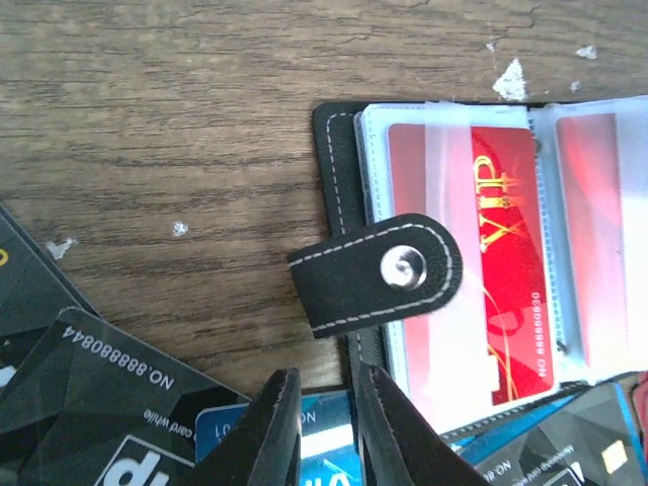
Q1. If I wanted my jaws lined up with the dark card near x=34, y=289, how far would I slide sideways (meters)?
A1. Roughly 0.067 meters to the left.

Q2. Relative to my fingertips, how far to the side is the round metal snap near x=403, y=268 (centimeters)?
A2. Should be 1.5 centimeters to the right.

